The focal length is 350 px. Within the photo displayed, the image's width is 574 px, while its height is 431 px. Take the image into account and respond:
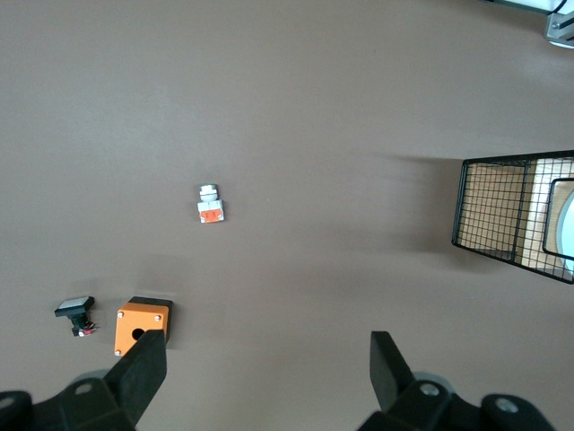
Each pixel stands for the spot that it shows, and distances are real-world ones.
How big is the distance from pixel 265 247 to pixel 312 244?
0.277 feet

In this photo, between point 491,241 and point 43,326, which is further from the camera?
point 43,326

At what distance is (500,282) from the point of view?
66.0 cm

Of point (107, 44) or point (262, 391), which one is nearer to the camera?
point (107, 44)

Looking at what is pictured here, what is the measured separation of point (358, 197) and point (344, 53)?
0.810ft

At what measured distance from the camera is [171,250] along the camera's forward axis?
602 mm

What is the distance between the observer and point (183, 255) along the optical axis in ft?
1.983

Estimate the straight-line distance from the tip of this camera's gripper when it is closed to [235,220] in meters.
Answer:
0.452

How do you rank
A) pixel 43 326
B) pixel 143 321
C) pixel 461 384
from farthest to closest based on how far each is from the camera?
pixel 461 384, pixel 43 326, pixel 143 321

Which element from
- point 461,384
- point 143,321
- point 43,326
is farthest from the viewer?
point 461,384

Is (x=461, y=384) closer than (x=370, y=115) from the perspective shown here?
No

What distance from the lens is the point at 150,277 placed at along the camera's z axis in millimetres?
604

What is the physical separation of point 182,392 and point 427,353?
467mm

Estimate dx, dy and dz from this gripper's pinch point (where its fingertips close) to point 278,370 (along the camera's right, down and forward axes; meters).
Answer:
(-0.011, 0.219, 0.480)

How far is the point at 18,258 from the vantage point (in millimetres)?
580

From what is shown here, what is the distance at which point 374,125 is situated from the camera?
605 mm

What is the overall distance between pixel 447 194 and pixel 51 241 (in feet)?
2.280

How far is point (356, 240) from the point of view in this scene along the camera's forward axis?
627 millimetres

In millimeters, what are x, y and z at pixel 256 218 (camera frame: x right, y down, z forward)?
(-59, -1, 607)

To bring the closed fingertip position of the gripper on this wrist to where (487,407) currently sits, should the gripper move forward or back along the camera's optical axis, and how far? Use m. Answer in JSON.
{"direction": "back", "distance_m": 0.069}

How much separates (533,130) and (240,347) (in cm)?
66.5

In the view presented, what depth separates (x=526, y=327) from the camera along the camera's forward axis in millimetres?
675

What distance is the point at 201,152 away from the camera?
23.07 inches

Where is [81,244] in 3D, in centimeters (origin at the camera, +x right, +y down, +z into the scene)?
(-35.5, 4.3, 58.7)

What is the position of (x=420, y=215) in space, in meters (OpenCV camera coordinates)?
(0.237, -0.008, 0.631)

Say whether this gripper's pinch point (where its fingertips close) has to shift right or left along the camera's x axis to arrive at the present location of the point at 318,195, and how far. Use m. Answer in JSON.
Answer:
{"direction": "right", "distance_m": 0.061}

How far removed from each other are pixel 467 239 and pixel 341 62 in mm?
378
